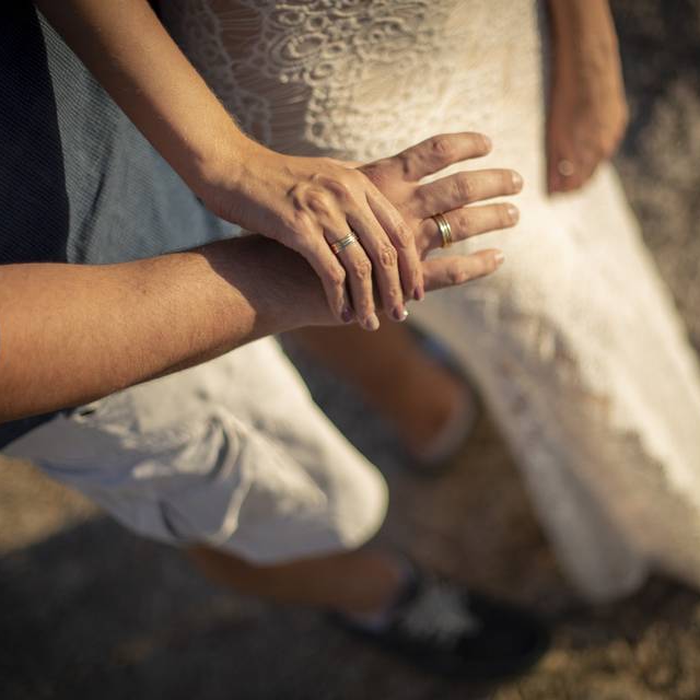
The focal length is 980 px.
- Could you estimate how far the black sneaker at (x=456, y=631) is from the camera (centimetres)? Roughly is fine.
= 118
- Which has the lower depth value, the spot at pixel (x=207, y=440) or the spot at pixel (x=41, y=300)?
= spot at pixel (x=41, y=300)
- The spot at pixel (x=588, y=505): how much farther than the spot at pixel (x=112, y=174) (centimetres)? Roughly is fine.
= 31
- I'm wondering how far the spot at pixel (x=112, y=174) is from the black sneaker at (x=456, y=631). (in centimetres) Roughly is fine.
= 69
